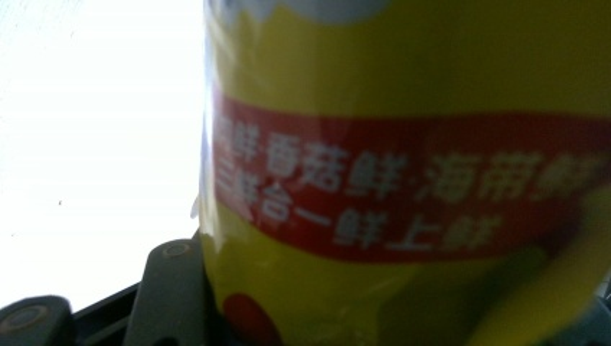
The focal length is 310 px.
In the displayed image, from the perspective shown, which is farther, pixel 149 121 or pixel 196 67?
pixel 196 67

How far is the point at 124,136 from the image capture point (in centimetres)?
26.9

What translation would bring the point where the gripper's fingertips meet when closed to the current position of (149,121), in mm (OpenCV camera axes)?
(-159, -56, 188)

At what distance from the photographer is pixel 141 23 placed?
0.246m

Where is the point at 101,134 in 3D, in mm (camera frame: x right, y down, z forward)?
(-157, -29, 240)

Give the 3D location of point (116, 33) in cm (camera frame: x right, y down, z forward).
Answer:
(-13.5, -9.9, 22.2)

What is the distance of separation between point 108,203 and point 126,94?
99mm

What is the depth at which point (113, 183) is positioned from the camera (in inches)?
10.80

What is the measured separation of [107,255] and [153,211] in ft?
0.259

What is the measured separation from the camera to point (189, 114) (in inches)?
15.14

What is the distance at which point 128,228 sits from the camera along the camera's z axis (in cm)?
32.4

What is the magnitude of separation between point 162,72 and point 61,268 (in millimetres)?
187

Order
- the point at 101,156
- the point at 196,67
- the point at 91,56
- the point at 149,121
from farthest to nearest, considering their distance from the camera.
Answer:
the point at 196,67
the point at 149,121
the point at 101,156
the point at 91,56

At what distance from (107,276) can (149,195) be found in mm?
89

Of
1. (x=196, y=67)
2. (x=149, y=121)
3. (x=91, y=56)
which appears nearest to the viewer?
(x=91, y=56)

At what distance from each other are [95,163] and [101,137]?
0.021 metres

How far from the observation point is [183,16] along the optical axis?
0.993 feet

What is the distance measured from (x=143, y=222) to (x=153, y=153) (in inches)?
3.33

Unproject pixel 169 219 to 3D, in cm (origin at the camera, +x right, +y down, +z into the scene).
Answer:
(-18.5, 6.4, 42.6)

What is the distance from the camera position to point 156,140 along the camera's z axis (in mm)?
326

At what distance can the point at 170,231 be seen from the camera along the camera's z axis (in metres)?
0.442

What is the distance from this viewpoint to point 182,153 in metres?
0.398

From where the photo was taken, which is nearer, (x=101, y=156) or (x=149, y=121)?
(x=101, y=156)

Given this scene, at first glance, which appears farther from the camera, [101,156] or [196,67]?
[196,67]

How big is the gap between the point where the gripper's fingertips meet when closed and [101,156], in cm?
21.8
